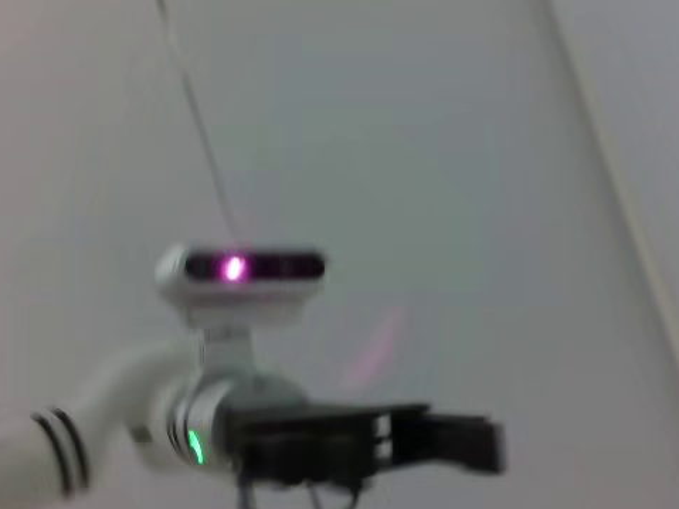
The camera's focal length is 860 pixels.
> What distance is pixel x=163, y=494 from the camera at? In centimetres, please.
Estimated at 76.2 cm.
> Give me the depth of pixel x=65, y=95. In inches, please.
The depth is 30.8 in.
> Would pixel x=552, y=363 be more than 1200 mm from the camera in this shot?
No
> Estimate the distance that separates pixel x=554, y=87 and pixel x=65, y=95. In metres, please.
Close to 0.467 m.
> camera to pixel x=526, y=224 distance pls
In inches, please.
33.2 in, roughly.
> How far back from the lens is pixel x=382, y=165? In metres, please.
I'd say 0.827 m.
